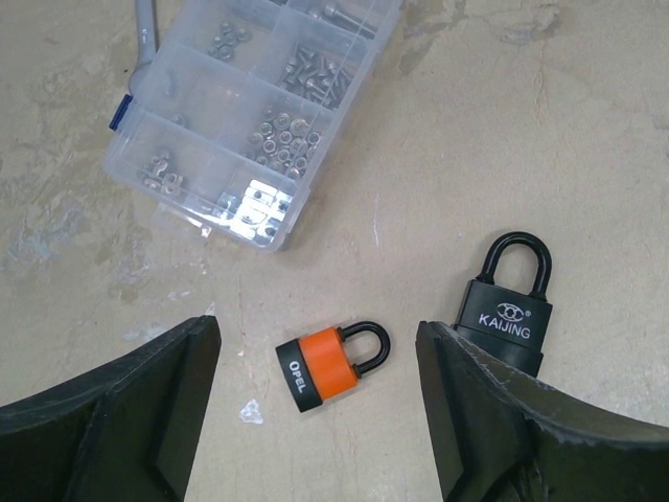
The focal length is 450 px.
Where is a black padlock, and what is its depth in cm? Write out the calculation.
Pixel: (504, 316)
Endpoints: (468, 283), (551, 311)
Size in pixels = sqrt((551 - 468)^2 + (311 - 283)^2) = 88 px
Physical size ≈ 5.2 cm
Depth = focal length * physical size / size in pixels = 450 * 5.2 / 88 = 26.6 cm
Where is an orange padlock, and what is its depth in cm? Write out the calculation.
Pixel: (322, 375)
Endpoints: (326, 330), (349, 388)
Size in pixels = sqrt((349 - 326)^2 + (388 - 330)^2) = 62 px
Physical size ≈ 4.0 cm
Depth = focal length * physical size / size in pixels = 450 * 4.0 / 62 = 29.0 cm
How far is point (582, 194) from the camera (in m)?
0.302
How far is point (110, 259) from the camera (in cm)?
33.5
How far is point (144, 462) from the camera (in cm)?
9.2
